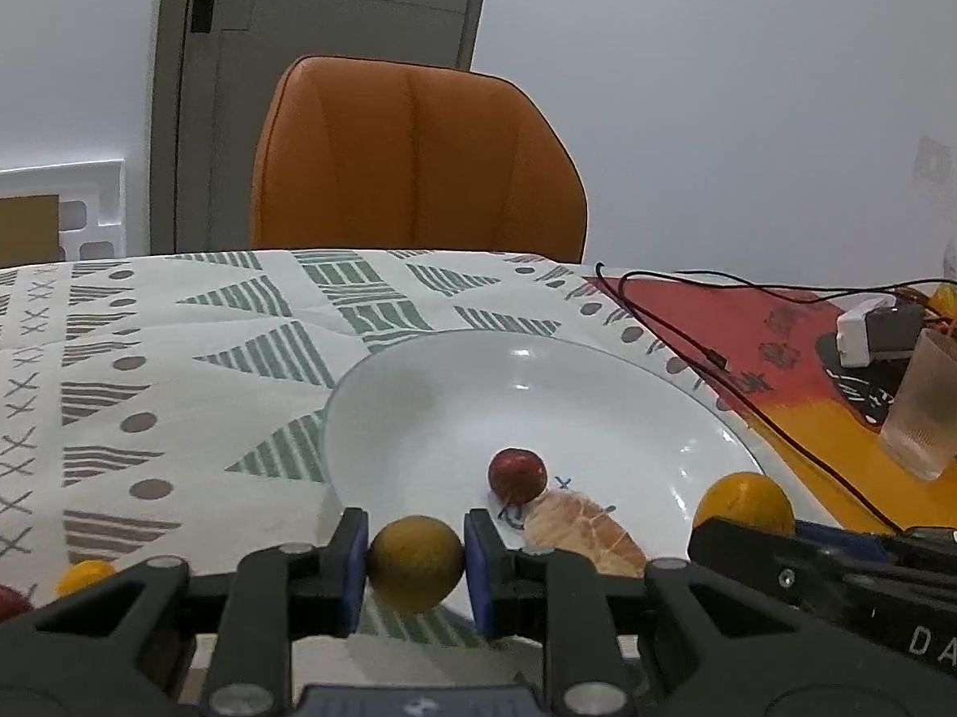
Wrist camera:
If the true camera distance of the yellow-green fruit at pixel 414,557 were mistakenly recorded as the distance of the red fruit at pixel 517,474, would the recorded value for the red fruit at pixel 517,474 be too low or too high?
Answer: too low
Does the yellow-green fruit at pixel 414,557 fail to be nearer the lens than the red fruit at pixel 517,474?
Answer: no
